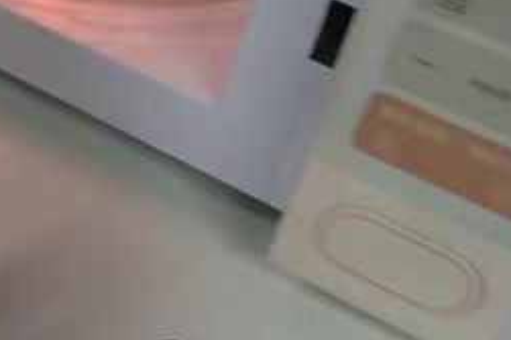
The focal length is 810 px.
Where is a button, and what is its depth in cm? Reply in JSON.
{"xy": [499, 92], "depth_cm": 22.8}
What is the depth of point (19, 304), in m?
0.276
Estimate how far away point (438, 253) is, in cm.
26.1
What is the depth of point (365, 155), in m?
0.258
